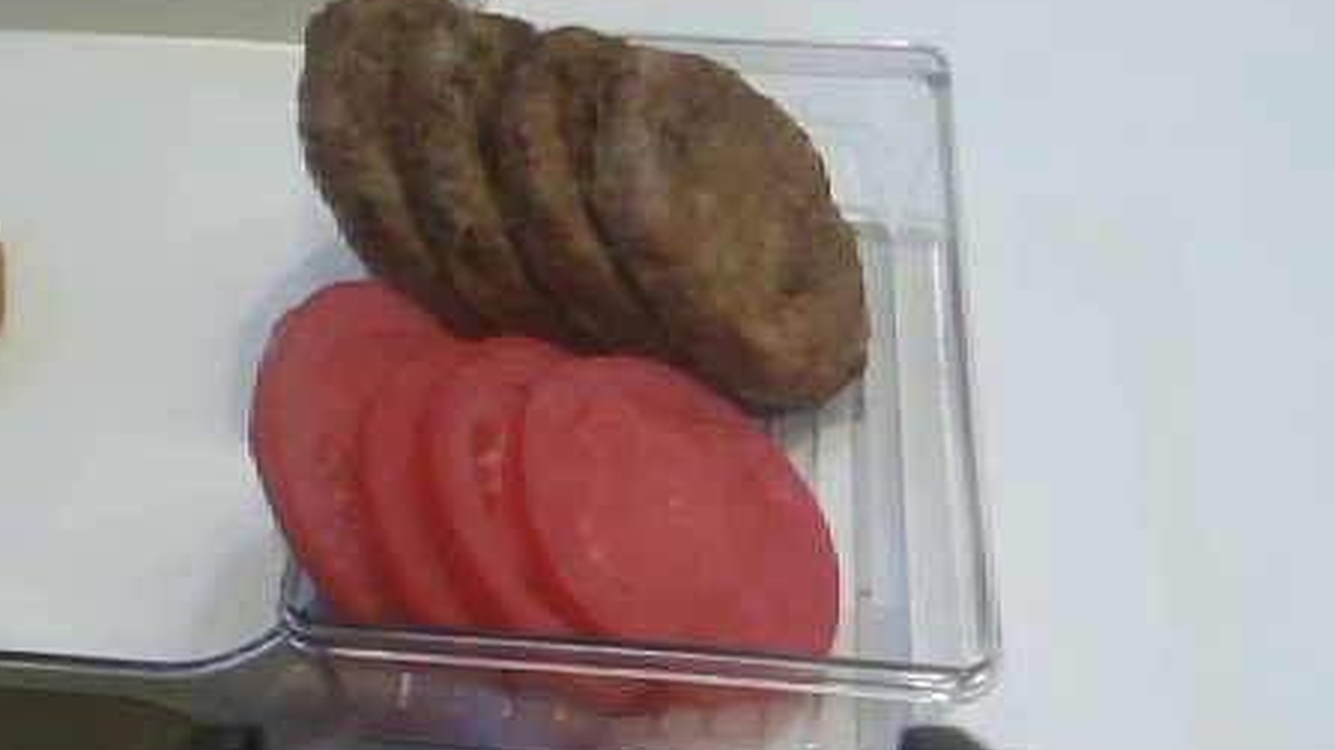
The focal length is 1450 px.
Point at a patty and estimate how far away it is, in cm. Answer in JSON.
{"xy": [715, 210], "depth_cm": 33.9}
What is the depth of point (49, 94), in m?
0.44
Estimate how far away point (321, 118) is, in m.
0.31
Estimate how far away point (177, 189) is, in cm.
41.5
